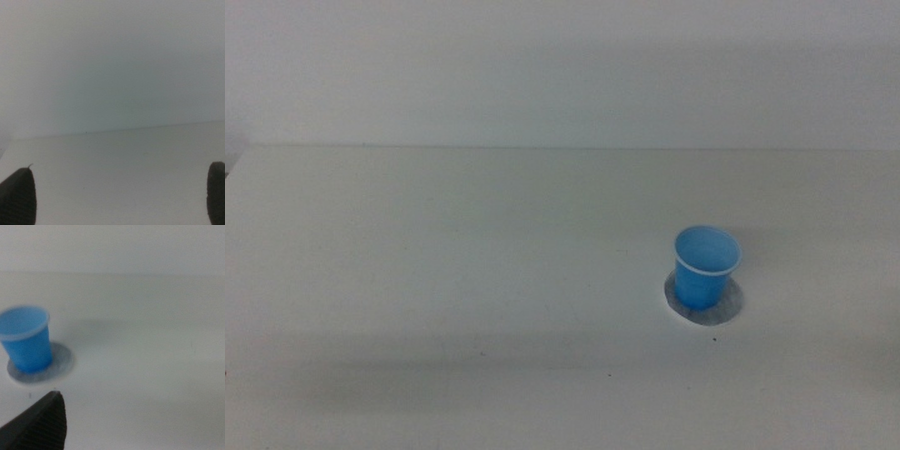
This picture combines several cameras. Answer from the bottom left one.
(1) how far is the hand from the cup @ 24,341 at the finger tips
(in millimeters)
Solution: 257
